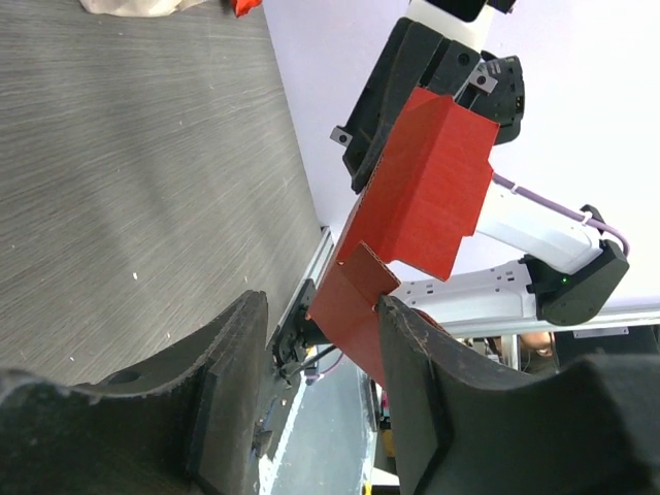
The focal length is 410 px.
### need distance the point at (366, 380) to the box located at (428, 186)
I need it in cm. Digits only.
91

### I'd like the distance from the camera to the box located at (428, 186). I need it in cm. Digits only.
15

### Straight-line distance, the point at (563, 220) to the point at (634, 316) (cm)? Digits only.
56

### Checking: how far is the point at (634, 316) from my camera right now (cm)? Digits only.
82

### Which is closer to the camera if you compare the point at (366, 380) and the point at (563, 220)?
point at (563, 220)

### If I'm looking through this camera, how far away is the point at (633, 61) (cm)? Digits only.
64

